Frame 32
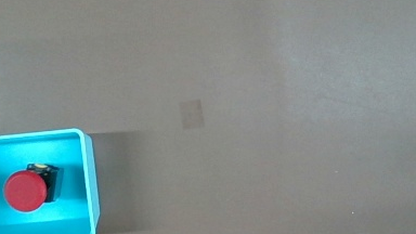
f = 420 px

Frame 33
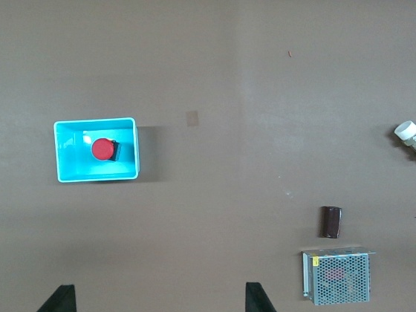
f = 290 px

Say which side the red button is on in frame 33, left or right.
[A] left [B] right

A

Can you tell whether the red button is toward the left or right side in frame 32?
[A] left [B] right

A

